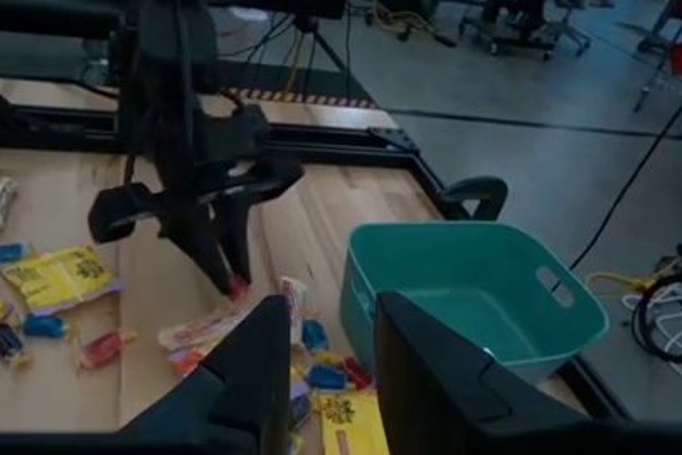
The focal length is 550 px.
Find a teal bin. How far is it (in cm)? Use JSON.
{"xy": [472, 268], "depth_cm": 55.4}
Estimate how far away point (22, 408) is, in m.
0.37
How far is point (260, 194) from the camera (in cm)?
49.0
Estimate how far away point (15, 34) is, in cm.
91.6
